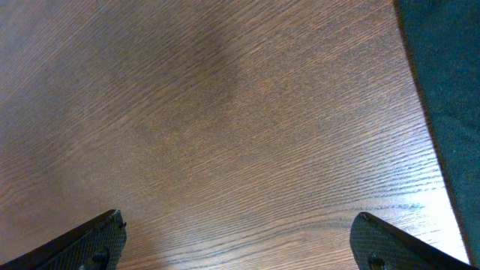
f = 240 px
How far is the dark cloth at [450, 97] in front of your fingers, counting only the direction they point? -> 0.090 m
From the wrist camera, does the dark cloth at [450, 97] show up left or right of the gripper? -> Right
